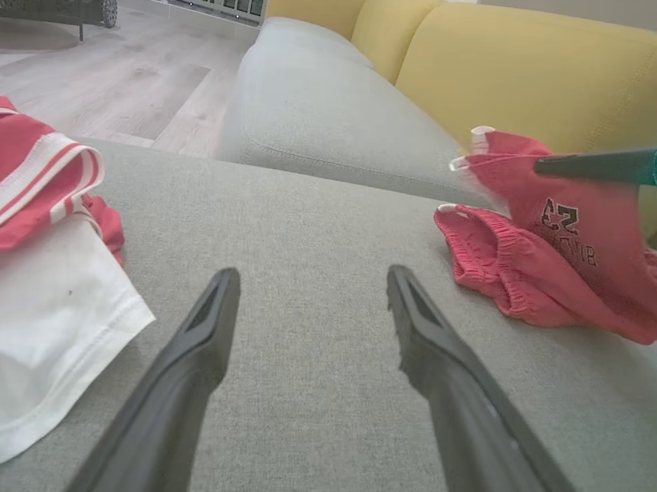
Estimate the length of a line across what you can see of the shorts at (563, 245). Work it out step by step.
Real size ≈ 12.1 cm
Opposite edges: (536, 325), (586, 179)
Apparent size = √((586 − 536)² + (325 − 179)²) = 154 px
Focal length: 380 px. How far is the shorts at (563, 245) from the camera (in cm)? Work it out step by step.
Depth = focal length × real size / apparent size = 380 × 12.1 / 154 = 29.9 cm
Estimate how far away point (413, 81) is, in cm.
143.6
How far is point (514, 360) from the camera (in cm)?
27.1
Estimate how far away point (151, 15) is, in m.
3.306
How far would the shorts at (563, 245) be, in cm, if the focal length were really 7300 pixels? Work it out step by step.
Depth = focal length × real size / apparent size = 7300 × 12.1 / 154 = 573.6 cm
